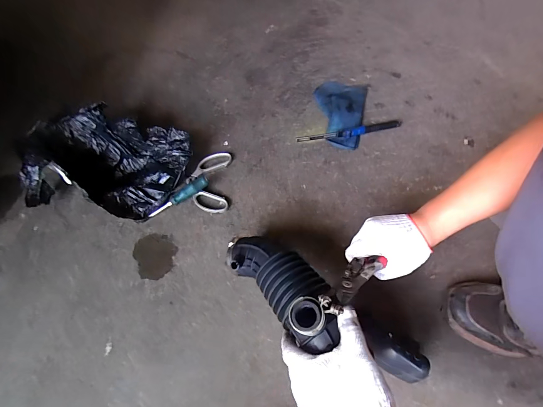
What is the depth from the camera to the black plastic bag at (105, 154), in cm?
66.3
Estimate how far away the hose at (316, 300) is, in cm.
43.2
